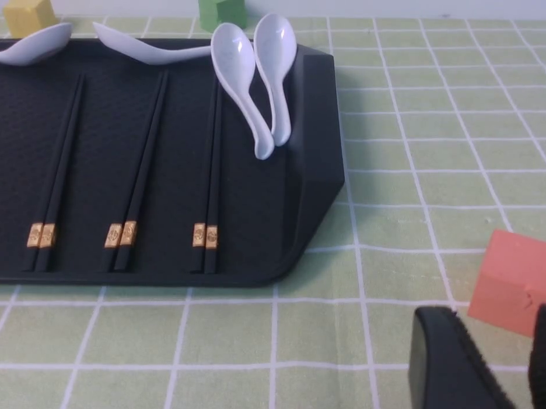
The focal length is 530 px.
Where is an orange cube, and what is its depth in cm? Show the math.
Position in the image: (518, 279)
Endpoints: (506, 330), (533, 238)
Apparent span = √((533 - 506)² + (330 - 238)²) = 96 px
Real span ≈ 5.1 cm
Distance = focal length × real span / apparent span = 530 × 5.1 / 96 = 28.2 cm
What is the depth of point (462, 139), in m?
0.414
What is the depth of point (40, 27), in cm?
53.0
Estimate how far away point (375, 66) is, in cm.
49.9
